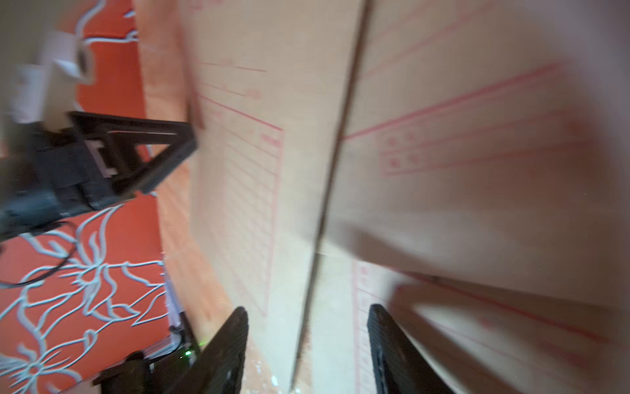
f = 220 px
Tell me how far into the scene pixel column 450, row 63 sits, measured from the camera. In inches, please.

2.5 inches

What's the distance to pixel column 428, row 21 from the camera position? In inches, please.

2.6 inches

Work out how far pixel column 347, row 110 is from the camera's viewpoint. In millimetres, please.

91 millimetres

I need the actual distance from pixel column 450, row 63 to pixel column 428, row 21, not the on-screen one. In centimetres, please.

1.4 centimetres

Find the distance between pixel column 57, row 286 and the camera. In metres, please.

0.507 metres

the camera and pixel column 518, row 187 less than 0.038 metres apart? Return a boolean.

False

